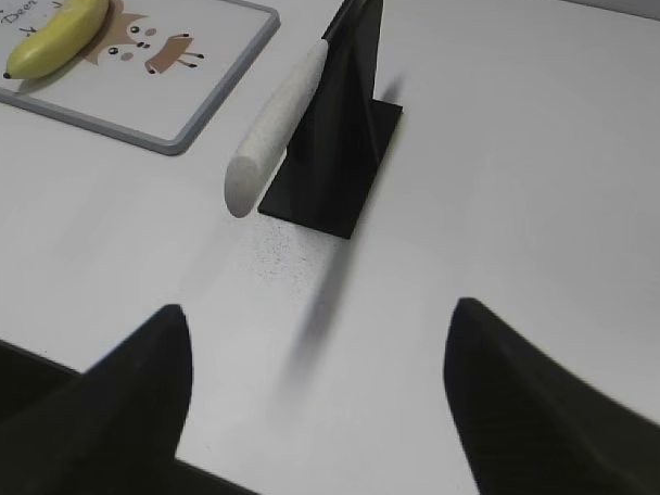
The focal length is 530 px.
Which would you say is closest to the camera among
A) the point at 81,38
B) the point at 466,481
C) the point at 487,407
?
the point at 487,407

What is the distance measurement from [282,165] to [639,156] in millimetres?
303

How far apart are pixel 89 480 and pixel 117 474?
0.035 ft

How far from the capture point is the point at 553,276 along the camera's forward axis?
39.1 centimetres

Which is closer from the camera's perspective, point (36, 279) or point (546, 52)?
point (36, 279)

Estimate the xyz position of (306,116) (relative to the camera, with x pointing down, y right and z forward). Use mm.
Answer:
(-80, -14, 322)

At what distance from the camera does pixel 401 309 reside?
0.375 metres

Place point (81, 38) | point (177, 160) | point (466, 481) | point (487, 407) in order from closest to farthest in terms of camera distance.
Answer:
point (487, 407)
point (466, 481)
point (177, 160)
point (81, 38)

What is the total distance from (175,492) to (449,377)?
25.5cm

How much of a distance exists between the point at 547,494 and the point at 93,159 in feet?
1.494

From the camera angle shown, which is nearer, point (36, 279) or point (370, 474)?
point (370, 474)

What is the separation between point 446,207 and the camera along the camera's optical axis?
1.396 ft

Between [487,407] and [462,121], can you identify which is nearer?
[487,407]

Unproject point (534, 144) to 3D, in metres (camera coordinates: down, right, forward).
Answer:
(-0.089, 0.177, 0.463)

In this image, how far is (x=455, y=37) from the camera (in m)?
0.547

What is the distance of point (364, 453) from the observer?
0.323 meters

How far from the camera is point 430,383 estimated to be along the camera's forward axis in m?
0.347

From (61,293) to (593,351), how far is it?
0.368 meters

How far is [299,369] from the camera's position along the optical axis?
0.351 meters

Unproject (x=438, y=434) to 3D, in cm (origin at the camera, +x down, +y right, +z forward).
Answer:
(11.4, 6.6, 32.9)

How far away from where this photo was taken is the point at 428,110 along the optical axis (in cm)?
48.8

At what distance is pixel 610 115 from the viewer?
1.586 feet

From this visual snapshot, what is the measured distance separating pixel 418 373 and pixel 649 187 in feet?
0.841
